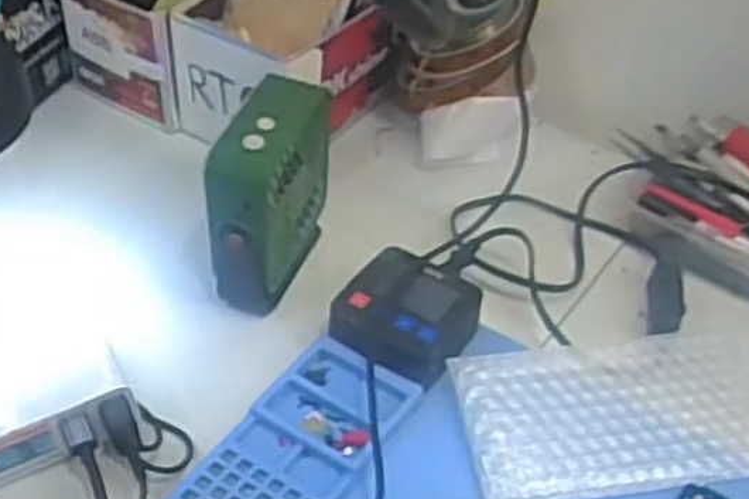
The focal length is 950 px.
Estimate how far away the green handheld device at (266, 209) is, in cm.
56.8
